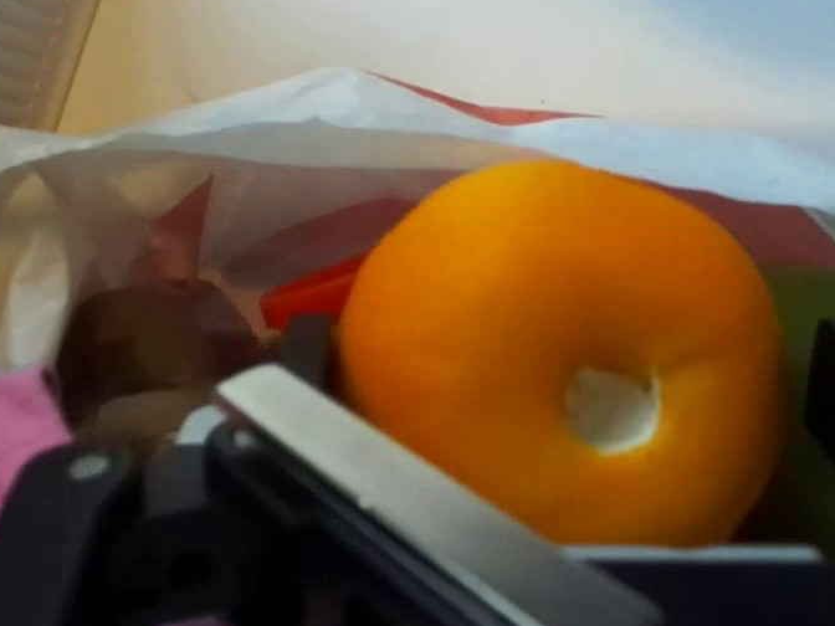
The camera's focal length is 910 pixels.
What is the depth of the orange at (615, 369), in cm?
14.3
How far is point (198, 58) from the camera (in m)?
0.26
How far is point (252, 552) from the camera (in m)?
0.11
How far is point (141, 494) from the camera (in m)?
0.10
